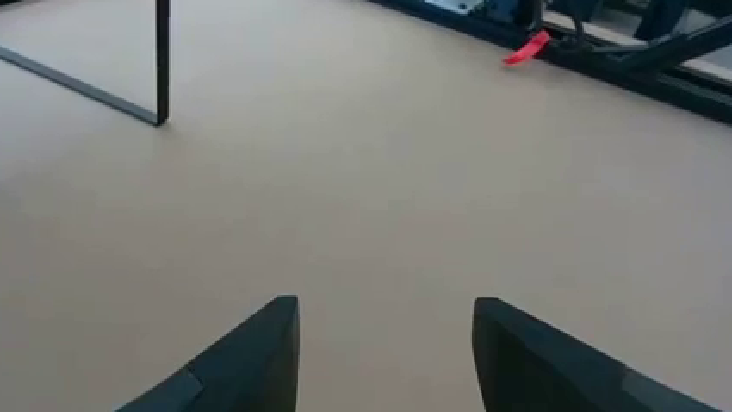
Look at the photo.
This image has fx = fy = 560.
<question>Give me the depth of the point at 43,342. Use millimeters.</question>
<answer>226 mm</answer>
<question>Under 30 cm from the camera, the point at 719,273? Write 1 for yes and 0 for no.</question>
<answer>0</answer>
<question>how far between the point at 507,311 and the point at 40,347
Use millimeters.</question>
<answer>209 mm</answer>
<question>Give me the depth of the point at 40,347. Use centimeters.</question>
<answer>22.5 cm</answer>
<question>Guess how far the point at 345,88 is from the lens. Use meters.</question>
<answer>0.452 m</answer>
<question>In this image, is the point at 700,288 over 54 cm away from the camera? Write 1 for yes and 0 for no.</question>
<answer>0</answer>
